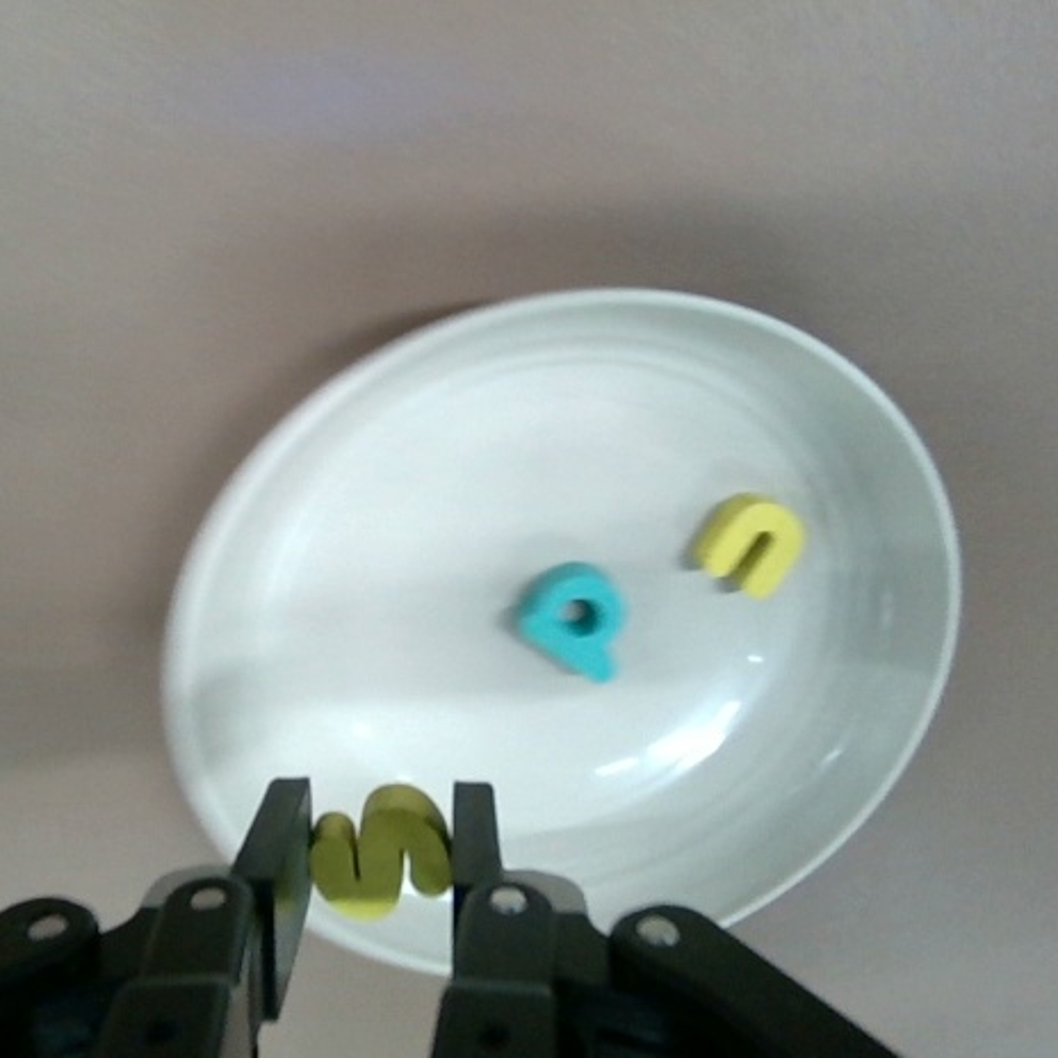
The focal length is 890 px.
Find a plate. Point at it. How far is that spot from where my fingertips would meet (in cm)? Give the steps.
Where the fingertips would meet: at (385, 835), depth ≈ 16.4 cm
Plate: at (525, 436), depth ≈ 21.8 cm
Ahead = object depth − fingertip depth = 21.8 − 16.4 = 5.4 cm
Right of the fingertips ≈ 3.1 cm
Down from the fingertips ≈ -7.9 cm
Straight-line distance = √(ahead² + right² + down²) = √(5.4² + 3.1² + (-7.9)²) = 10.1 cm
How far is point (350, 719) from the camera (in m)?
0.242
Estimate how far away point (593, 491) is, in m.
0.227
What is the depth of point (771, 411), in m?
0.218
